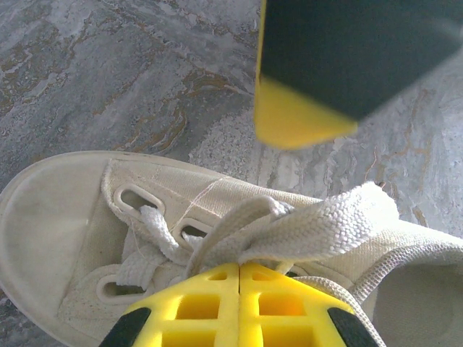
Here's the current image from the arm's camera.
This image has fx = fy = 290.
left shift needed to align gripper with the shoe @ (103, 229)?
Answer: yes
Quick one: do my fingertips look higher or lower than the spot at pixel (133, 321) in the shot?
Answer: higher
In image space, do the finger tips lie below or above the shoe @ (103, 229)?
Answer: below
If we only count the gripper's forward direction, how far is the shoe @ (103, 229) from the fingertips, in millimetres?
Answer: 28
